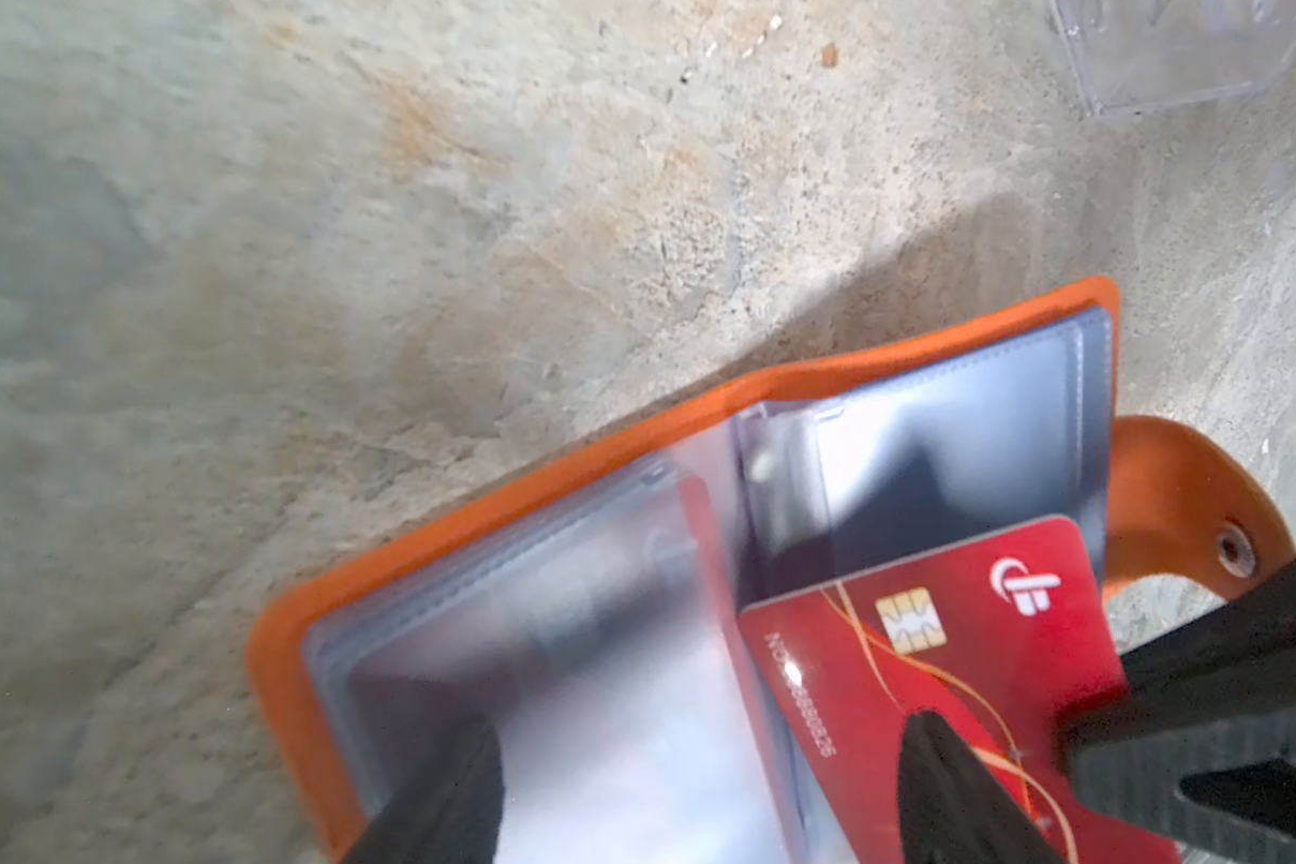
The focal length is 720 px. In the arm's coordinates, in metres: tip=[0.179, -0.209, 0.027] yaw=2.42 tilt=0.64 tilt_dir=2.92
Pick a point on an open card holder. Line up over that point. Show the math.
Open card holder: pixel (563, 598)
Going straight down, the gripper lands at: (625, 682)
Gap right in the image: about -0.009 m
Gap up in the image: about 0.015 m
Image right, in the arm's axes = (cos(yaw), sin(yaw)) = (cos(2.42), sin(2.42)) = (-0.751, 0.661)
Image up, in the arm's axes = (-sin(yaw), cos(yaw)) = (-0.661, -0.751)
Move = gap right * image right + gap up * image up = -0.009 * (-0.751, 0.661) + 0.015 * (-0.661, -0.751) = (-0.003, -0.017) m
New position = tip + move = (0.179, -0.209) + (-0.003, -0.017) = (0.176, -0.226) m
Distance to move = sqrt((-0.003)^2 + (-0.017)^2) = 0.017 m
Lined up to begin with (within 0.02 m)? 0.017 < 0.02, so yes
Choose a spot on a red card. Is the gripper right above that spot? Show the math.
Red card: pixel (929, 632)
Going straight down, the gripper lands at: (625, 682)
Gap right in the image: about 0.043 m
Gap up in the image: about 0.004 m
Image right, in the arm's axes = (cos(yaw), sin(yaw)) = (cos(2.42), sin(2.42)) = (-0.751, 0.661)
Image up, in the arm's axes = (-sin(yaw), cos(yaw)) = (-0.661, -0.751)
Move = gap right * image right + gap up * image up = 0.043 * (-0.751, 0.661) + 0.004 * (-0.661, -0.751) = (-0.035, 0.025) m
New position = tip + move = (0.179, -0.209) + (-0.035, 0.025) = (0.144, -0.184) m
Distance to move = sqrt((-0.035)^2 + 0.025^2) = 0.043 m
Lined up (within 0.02 m)? 0.043 >= 0.02, so no
